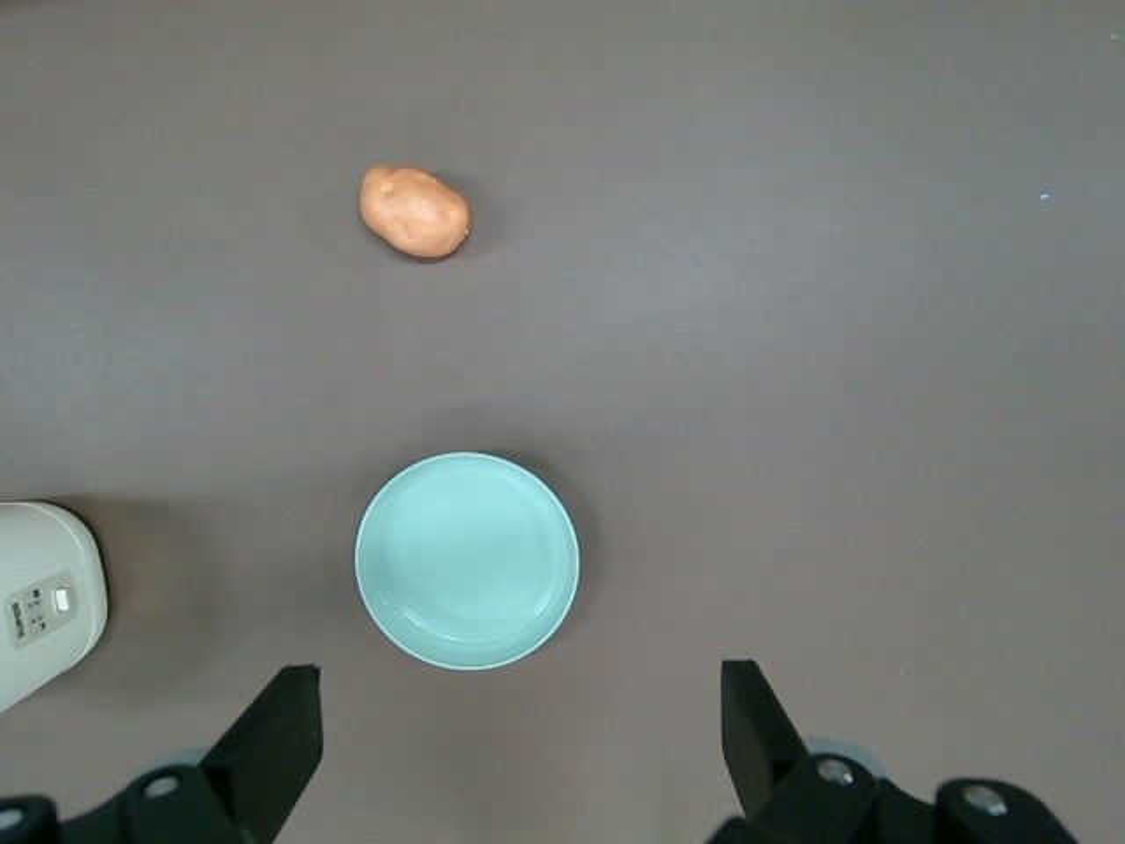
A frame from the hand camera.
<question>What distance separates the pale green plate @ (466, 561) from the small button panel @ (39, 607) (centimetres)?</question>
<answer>roughly 34.2 centimetres</answer>
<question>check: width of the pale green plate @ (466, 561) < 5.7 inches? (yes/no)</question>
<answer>no</answer>
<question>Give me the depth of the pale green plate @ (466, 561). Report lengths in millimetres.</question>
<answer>roughly 621 millimetres</answer>
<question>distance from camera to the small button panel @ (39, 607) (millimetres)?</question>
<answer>roughly 538 millimetres</answer>
